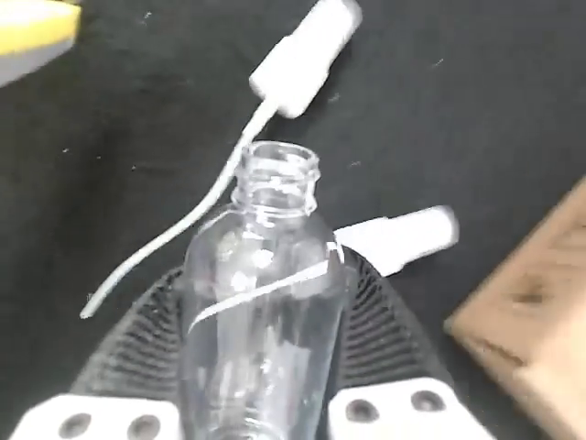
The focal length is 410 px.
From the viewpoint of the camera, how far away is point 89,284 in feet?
0.534

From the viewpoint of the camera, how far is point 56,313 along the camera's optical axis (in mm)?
162

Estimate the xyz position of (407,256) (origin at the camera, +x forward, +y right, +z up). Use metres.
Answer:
(0.155, 0.045, -0.015)

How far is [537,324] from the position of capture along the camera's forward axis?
138 mm

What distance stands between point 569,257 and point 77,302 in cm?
18.3

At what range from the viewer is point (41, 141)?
16.0 cm

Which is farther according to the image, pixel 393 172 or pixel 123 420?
pixel 393 172

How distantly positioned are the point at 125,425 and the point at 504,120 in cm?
16.7

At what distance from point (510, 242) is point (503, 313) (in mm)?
32

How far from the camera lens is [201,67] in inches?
6.37

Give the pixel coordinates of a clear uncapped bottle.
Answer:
(275,183)

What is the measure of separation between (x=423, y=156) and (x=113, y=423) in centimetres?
14.0

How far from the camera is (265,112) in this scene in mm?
151

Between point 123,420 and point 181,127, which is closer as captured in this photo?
point 123,420

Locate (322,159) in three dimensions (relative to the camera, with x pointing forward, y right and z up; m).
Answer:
(0.165, 0.014, 0.022)

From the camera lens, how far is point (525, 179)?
17.0 centimetres

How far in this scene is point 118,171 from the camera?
6.40 inches
